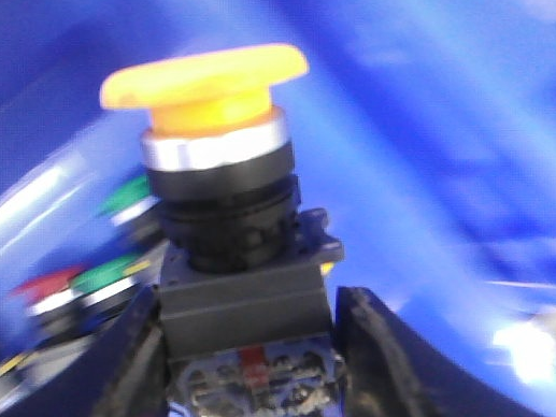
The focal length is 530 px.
Which is more close to camera, the spot at 65,385 or the yellow button at 214,185?
[A] the yellow button at 214,185
[B] the spot at 65,385
[B]
Work out how far the spot at 161,275 is from the camera's viewpoint.
[A] 8.2 in
[B] 4.3 in
[B]
What's the distance from my viewpoint to the spot at 23,92?
[A] 25.4 in
[B] 12.5 in
[B]
The spot at 254,360 — depth?
[A] 4.2 in
[B] 6.4 in
[A]
Where along the depth axis is the spot at 108,86, counting from the camera?
[A] 14.6 in
[B] 3.7 in
[C] 7.3 in
[B]
The spot at 332,411 closer than 7 in to the lens?
[A] No
[B] Yes
[B]
